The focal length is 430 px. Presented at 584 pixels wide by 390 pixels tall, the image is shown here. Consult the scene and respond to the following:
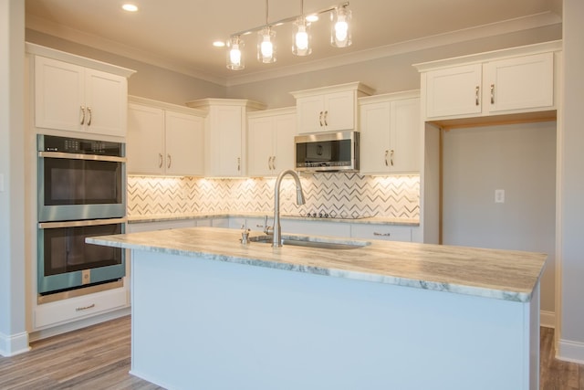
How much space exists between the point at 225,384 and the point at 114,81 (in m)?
2.87

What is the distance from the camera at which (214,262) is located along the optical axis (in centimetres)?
231

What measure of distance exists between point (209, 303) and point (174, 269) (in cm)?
33

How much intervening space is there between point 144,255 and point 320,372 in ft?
4.41

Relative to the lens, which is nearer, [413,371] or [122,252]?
[413,371]

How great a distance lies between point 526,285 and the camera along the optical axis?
1357 mm

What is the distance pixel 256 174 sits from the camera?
532cm

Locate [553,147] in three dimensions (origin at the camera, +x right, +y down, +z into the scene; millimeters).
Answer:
(2295, -416, 3768)

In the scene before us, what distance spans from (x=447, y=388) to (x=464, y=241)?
2828mm

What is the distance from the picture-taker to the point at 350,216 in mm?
4934

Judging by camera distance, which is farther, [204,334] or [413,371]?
[204,334]

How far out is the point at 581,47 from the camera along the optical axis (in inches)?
117

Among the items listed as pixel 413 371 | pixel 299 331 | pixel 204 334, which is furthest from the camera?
pixel 204 334

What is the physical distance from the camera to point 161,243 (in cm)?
231

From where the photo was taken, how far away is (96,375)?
9.21 feet

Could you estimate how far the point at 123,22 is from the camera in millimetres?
3908

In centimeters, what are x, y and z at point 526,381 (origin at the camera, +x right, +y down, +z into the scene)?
(79, 63, 145)

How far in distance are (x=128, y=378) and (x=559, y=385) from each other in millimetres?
2719

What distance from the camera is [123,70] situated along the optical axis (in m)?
3.94

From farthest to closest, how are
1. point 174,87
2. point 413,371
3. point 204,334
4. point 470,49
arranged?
point 174,87, point 470,49, point 204,334, point 413,371

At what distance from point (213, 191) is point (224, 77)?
1.56 meters

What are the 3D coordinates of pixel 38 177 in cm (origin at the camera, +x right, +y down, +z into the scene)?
(-196, -13, 332)
